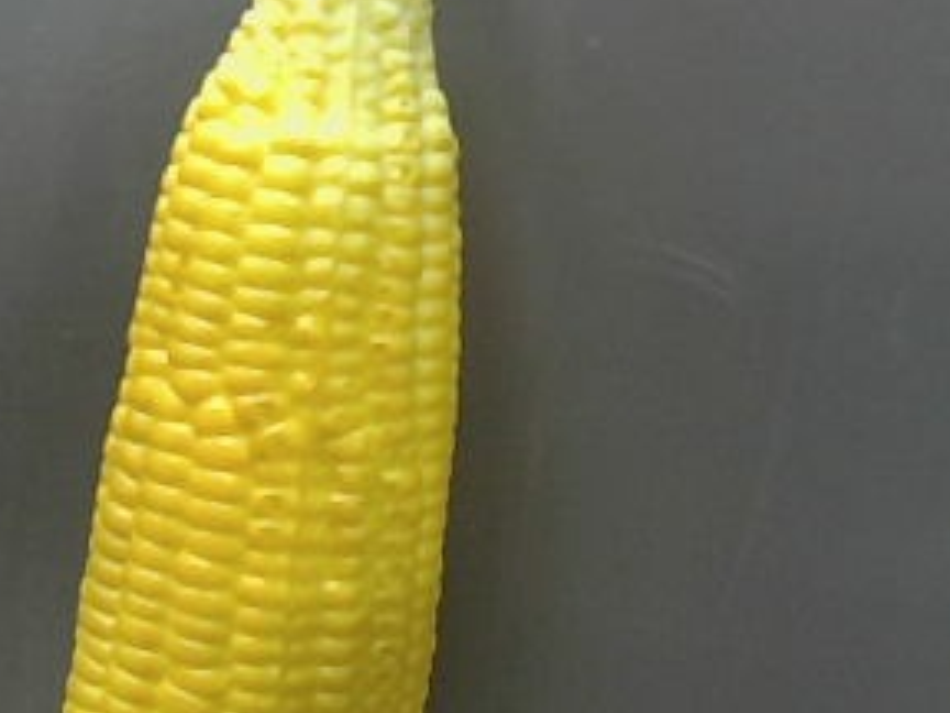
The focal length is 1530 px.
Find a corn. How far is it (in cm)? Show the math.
Position in the image: (258, 602)
Edges: (109, 434), (445, 488)
Apparent span = √((445 - 109)² + (488 - 434)²) = 340 px
Actual span ≈ 4.5 cm
Depth = focal length · actual span / apparent span = 1530 · 4.5 / 340 = 20.2 cm
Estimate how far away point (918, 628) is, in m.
0.232
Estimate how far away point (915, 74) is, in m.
0.217
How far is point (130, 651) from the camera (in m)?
0.198
